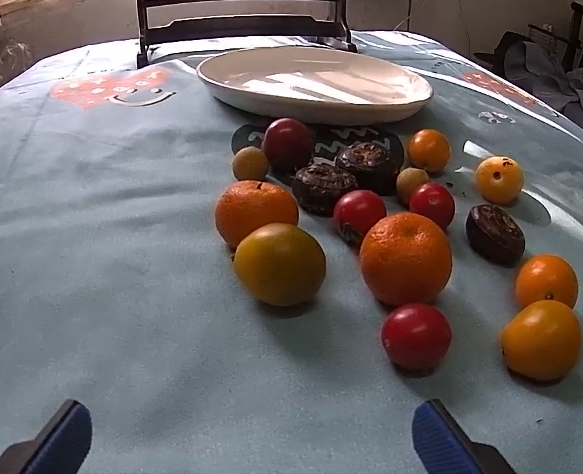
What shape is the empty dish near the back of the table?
Round or oval
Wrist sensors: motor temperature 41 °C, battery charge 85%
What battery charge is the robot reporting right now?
The battery charge is 85%.
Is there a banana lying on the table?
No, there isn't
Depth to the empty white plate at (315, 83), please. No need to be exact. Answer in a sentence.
The camera depth at the empty white plate at (315, 83) is 18 inches.
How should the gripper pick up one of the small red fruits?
Gently, with a light squeeze
